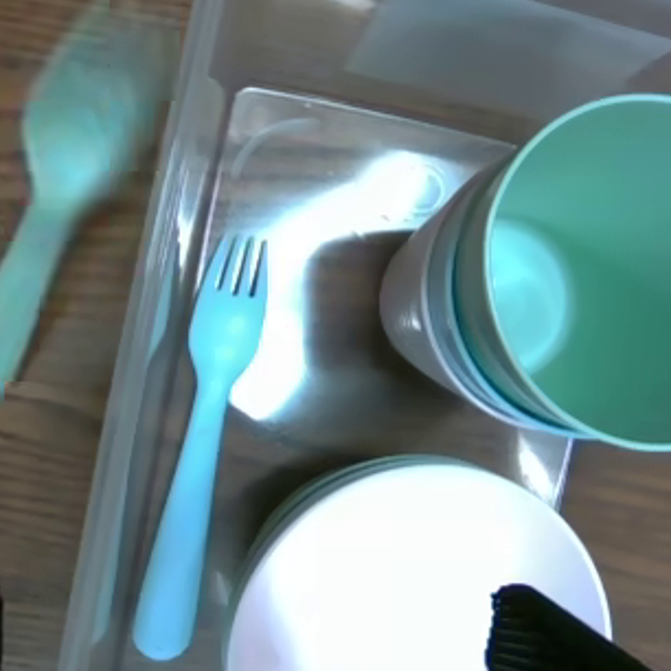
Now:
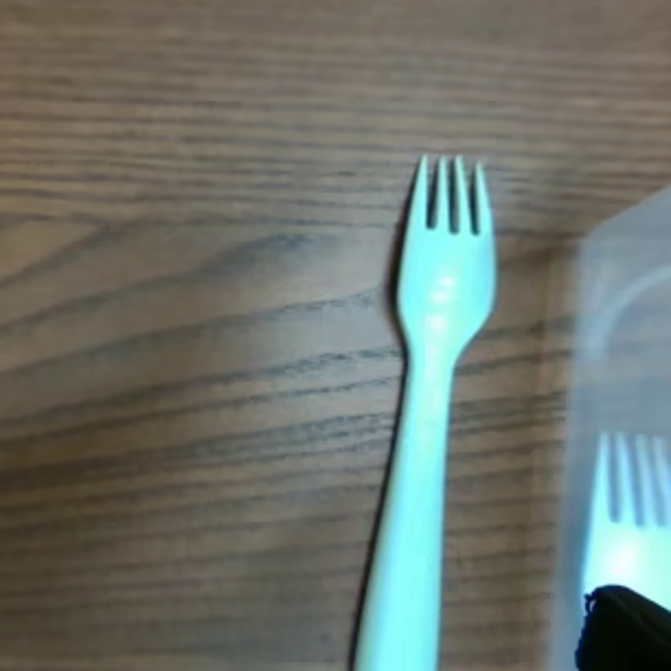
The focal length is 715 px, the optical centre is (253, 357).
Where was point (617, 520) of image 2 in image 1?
[233, 302]
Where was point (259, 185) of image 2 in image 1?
out of view
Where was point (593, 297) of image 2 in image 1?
[239, 136]
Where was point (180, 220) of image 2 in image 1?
out of view
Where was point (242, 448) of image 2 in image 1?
out of view
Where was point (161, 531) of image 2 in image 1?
out of view
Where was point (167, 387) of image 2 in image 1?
out of view
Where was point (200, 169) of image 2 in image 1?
out of view
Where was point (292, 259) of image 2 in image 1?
[13, 75]
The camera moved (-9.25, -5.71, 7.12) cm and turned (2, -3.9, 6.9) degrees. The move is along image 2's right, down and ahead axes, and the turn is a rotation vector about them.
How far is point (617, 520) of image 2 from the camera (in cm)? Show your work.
In image 1: (233, 302)
Lens distortion: small
Corrected for the turn = (233, 302) rotated by (-2, 3.9, -6.9) degrees = (277, 327)
Shift in x = 277 - 617 = -340 px
Pixels from centre = 277 - 253 = 24 px
Depth = (focal length * move right - pixels from centre * move ahead) / shift = (715 * (-9.25) - 24 * 7.12) / (-340) = (-6613.75 - 170.88) / (-340) = -6784.63 / (-340) = 20.0 cm
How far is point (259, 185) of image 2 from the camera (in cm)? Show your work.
In image 1: out of view, so can't triangulate
Estimated depth ~ 20.0 cm
